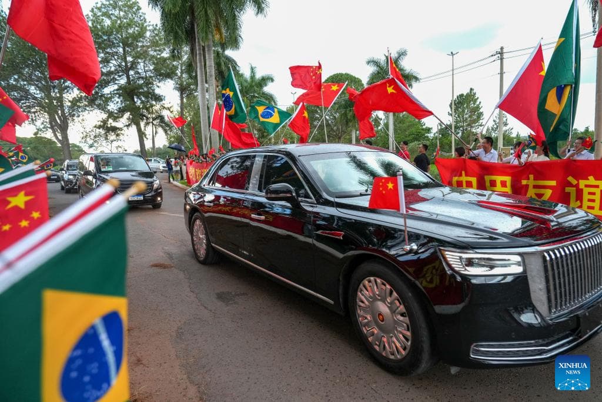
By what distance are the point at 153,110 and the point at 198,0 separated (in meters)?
26.2

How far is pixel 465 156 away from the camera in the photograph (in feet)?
26.3

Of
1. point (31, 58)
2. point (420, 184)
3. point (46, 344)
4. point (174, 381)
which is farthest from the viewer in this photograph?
point (31, 58)

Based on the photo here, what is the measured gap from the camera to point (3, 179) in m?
2.24

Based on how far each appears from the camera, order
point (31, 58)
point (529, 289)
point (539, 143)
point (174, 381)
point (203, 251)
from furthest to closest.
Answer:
point (31, 58)
point (539, 143)
point (203, 251)
point (174, 381)
point (529, 289)

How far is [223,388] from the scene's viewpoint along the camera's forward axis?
274cm

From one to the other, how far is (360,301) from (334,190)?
1.06 meters

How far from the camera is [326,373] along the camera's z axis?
2887mm

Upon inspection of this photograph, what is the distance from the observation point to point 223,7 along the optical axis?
1830 cm

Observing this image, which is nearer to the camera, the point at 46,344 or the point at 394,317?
the point at 46,344

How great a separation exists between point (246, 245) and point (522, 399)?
9.93 ft

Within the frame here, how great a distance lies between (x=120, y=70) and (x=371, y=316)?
4307 centimetres

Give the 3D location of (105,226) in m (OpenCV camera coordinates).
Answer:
(-0.59, 0.08, 1.13)

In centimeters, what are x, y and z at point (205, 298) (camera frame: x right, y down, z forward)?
(-114, 116, 446)

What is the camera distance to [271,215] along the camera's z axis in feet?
13.0

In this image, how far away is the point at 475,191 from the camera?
3818 millimetres

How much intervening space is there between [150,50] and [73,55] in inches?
1548

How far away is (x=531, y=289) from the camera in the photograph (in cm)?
235

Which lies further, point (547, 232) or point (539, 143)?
point (539, 143)

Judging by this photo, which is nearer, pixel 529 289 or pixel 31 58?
pixel 529 289

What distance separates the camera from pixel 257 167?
452 centimetres

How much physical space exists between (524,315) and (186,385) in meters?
2.39

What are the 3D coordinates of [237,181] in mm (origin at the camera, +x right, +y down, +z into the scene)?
(-833, -253, 4871)
